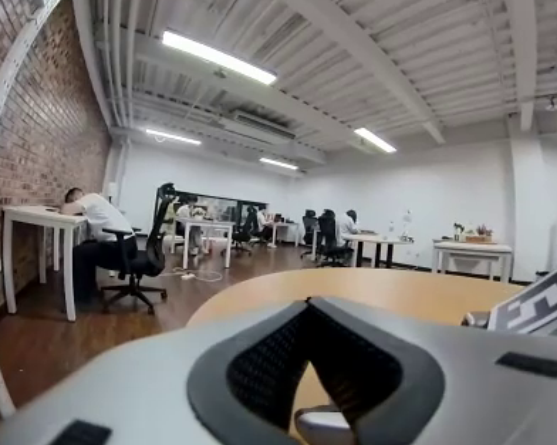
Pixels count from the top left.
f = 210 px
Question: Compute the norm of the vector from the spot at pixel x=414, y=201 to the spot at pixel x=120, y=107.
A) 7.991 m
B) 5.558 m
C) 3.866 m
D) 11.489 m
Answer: B

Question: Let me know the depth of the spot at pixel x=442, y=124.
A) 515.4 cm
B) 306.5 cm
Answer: B

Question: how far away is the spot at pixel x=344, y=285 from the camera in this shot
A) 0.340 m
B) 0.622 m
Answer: B

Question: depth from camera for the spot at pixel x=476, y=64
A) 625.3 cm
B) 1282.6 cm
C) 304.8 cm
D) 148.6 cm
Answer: D

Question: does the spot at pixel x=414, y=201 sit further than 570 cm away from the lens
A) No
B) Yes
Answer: A

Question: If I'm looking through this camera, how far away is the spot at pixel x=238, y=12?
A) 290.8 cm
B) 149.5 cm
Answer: B

